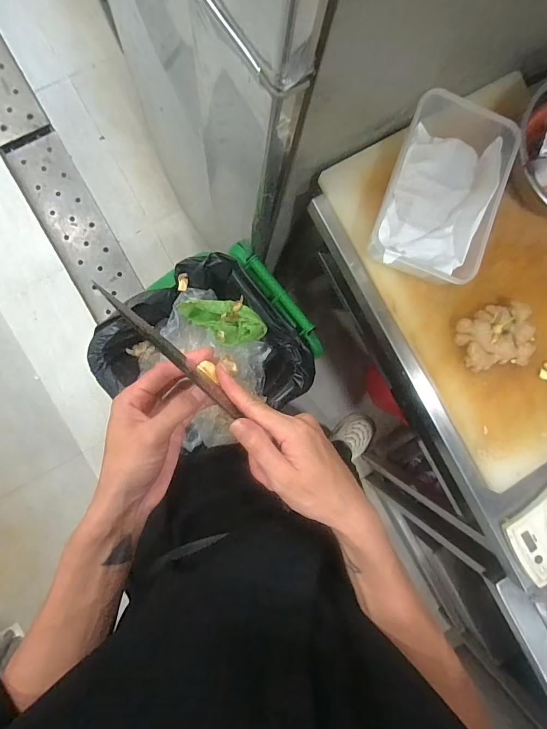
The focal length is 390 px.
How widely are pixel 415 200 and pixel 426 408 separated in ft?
1.110

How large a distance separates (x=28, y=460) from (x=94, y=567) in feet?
4.122

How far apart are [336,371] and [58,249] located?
3.506 feet

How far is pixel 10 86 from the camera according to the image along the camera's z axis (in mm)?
1364

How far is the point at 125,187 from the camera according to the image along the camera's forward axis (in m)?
1.386

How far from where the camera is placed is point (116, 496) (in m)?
0.324

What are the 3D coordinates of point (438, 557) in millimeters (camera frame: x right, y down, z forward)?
(496, 581, 1178)

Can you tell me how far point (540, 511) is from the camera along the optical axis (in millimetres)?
649

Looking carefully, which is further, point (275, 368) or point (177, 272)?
point (275, 368)

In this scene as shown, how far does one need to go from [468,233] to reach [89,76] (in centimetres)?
148.1

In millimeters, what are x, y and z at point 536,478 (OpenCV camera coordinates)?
(442, 191, 658)

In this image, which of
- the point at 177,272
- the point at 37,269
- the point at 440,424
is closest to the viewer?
the point at 440,424

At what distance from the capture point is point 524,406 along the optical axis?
2.126 ft

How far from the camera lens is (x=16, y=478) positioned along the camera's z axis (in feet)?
4.444

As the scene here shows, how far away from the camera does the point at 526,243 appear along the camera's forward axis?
66.1 centimetres

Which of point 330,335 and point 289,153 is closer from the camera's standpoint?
point 289,153

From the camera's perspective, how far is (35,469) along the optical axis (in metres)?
1.368

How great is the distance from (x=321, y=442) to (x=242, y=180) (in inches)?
23.47

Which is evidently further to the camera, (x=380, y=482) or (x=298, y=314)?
(x=380, y=482)

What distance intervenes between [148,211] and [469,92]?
1.077m

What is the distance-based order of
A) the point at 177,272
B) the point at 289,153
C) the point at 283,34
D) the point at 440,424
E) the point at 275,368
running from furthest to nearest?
the point at 275,368 > the point at 177,272 > the point at 440,424 > the point at 289,153 > the point at 283,34

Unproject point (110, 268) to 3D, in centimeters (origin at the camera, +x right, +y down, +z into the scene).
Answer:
(-57.7, -33.8, 138.5)

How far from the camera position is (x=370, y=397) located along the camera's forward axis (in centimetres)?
142.5
